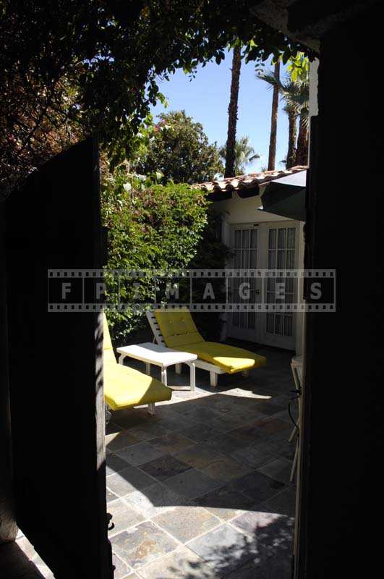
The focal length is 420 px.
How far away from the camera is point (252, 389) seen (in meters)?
7.07

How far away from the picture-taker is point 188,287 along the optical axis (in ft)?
30.5

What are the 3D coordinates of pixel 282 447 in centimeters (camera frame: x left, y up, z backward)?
(-103, -181, -485)

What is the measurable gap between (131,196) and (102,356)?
239 inches

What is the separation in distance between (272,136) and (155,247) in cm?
1573

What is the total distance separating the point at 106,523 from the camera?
80.4 inches

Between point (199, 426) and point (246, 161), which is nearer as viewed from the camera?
point (199, 426)

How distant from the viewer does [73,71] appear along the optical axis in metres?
2.95

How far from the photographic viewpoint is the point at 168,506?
371cm

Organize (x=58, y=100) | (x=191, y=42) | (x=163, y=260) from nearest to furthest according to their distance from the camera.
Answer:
(x=191, y=42), (x=58, y=100), (x=163, y=260)

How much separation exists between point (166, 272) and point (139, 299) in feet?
2.77

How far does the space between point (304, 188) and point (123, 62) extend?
2291 millimetres

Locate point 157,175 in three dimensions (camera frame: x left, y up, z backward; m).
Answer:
(0.42, 1.38, -5.12)

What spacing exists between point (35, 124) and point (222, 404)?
4534 millimetres

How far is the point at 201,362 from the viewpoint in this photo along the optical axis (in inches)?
289

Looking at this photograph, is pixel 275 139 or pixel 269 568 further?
pixel 275 139

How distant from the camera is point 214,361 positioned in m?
7.03

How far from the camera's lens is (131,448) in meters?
4.84

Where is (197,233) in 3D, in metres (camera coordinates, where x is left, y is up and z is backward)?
(-0.13, 1.24, -9.36)

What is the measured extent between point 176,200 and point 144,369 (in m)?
3.49

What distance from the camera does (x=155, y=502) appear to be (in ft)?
12.3

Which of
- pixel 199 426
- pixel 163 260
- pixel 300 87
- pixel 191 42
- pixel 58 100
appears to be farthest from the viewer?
pixel 300 87

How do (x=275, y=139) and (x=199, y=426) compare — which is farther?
(x=275, y=139)
